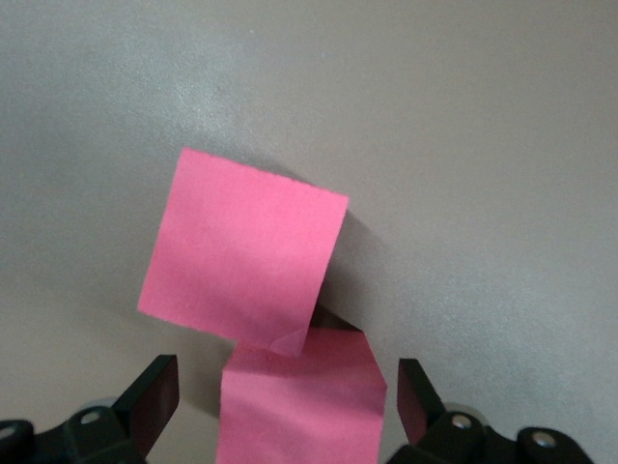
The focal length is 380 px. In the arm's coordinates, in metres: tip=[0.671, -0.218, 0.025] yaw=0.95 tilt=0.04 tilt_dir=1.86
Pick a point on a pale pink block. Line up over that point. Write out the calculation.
Pale pink block: at (247, 234)
Going straight down, the gripper lands at: (288, 377)
Offset right in the picture ≈ -0.011 m
Offset up in the picture ≈ 0.065 m
Picture right, in the arm's axes = (cos(yaw), sin(yaw)) = (cos(0.95), sin(0.95)) = (0.582, 0.813)
Picture up, in the arm's axes = (-sin(yaw), cos(yaw)) = (-0.813, 0.582)
Move = offset right * picture right + offset up * picture up = -0.011 * (0.582, 0.813) + 0.065 * (-0.813, 0.582) = (-0.059, 0.029) m
Goal = tip + move = (0.671, -0.218) + (-0.059, 0.029) = (0.612, -0.189) m
Length of the move = sqrt((-0.059)^2 + 0.029^2) = 0.066 m
Lined up to begin with (within 0.02 m)? 0.066 >= 0.02, so no
